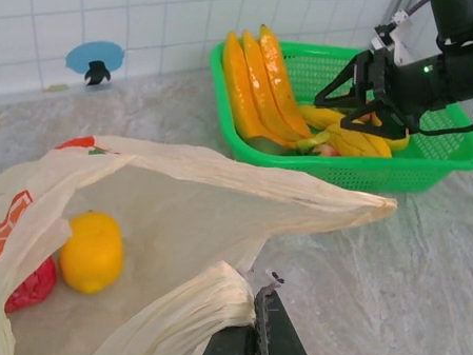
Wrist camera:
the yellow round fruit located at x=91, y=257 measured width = 0.058 meters
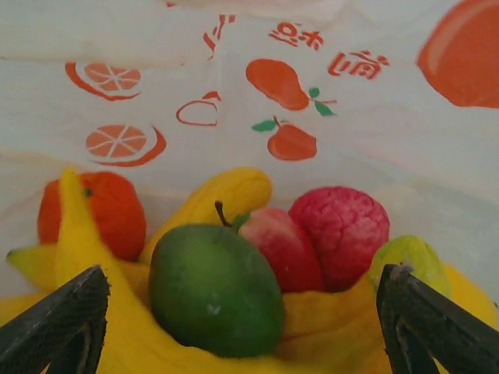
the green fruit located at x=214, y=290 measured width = 0.063 meters
